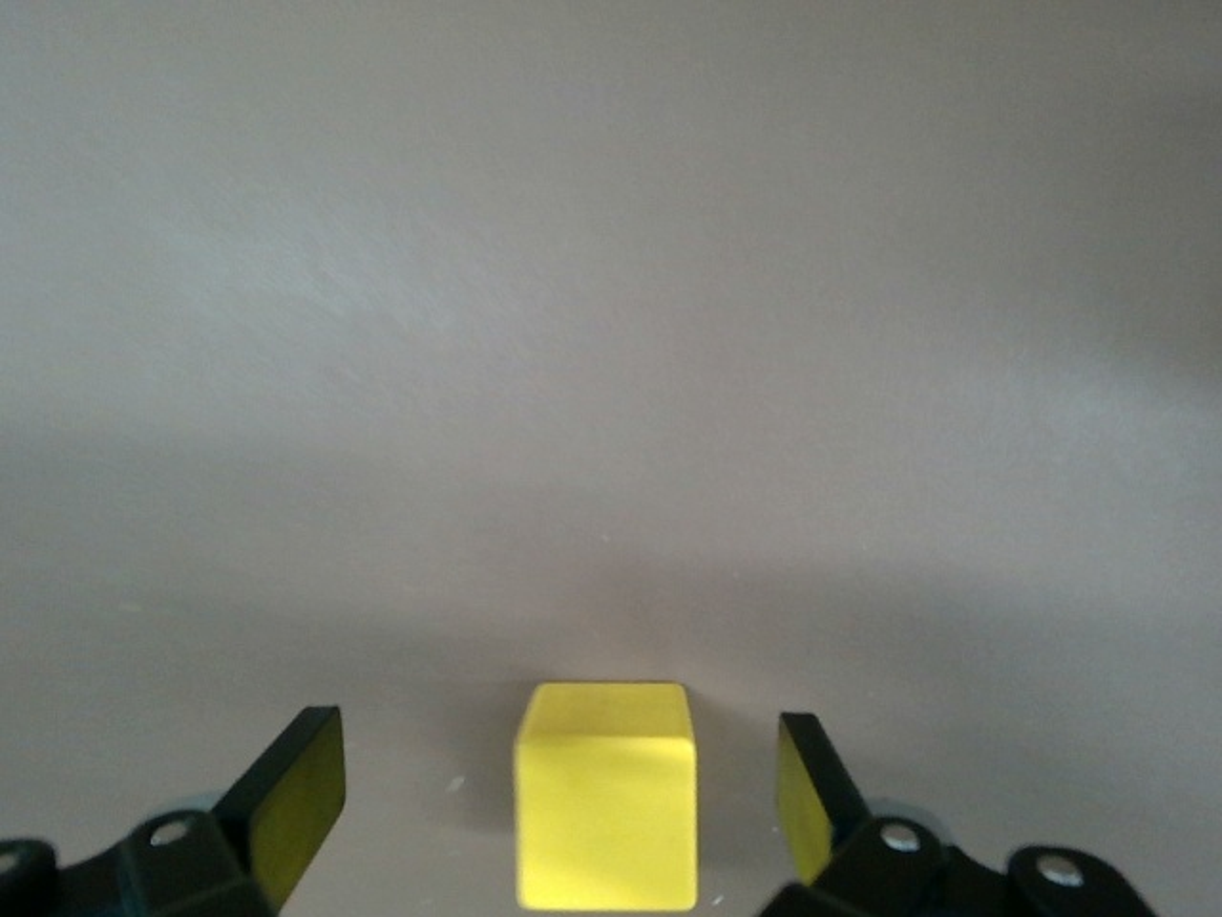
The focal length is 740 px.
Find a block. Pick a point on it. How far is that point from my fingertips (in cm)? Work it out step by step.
Where the fingertips would meet: at (567, 730), depth ≈ 16.4 cm
Block: at (604, 795), depth ≈ 20.7 cm
Ahead = object depth - fingertip depth = 20.7 - 16.4 = 4.3 cm
Right of the fingertips ≈ 0.8 cm
Down from the fingertips ≈ 3.4 cm
Total distance = √(ahead² + right² + down²) = √(4.3² + 0.8² + 3.4²) = 5.5 cm
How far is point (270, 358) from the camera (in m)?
0.254
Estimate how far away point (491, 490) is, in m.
0.253
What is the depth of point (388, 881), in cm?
26.1
